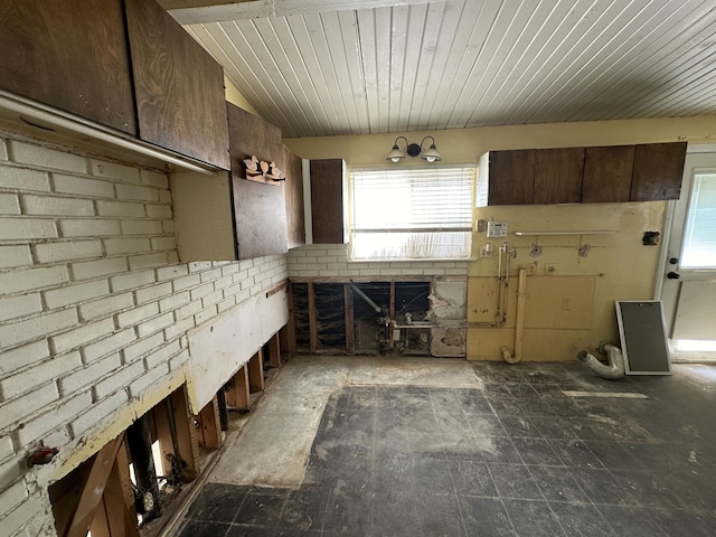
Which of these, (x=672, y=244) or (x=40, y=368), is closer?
(x=40, y=368)

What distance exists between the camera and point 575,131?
297 cm

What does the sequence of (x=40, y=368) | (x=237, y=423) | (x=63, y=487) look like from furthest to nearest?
(x=237, y=423), (x=63, y=487), (x=40, y=368)

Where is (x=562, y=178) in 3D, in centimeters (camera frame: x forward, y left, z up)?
(281, -207, 91)

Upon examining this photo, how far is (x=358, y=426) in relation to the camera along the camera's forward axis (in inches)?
89.0

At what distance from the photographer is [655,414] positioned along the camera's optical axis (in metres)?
2.33

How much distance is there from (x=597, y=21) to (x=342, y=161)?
2009mm

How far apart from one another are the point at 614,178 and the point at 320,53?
3.00 m

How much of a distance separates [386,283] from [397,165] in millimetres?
1417

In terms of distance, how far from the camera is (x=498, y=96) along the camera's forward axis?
7.84 ft

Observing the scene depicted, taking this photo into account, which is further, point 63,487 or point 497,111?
point 497,111

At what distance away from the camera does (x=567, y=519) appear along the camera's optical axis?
1524 millimetres

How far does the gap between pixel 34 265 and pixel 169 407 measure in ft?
3.82

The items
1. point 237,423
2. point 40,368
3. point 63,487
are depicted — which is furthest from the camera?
point 237,423

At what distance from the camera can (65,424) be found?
3.38 feet

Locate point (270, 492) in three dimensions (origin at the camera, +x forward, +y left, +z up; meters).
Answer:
(1.72, 0.55, -1.39)

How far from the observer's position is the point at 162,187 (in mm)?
1484

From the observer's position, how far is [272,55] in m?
1.77

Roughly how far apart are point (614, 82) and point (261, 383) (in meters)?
4.00

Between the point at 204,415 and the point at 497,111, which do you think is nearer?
the point at 204,415

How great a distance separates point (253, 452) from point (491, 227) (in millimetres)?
3138

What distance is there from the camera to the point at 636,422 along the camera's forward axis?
224 cm

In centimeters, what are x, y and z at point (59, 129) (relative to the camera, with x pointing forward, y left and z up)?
(89, 96, 45)
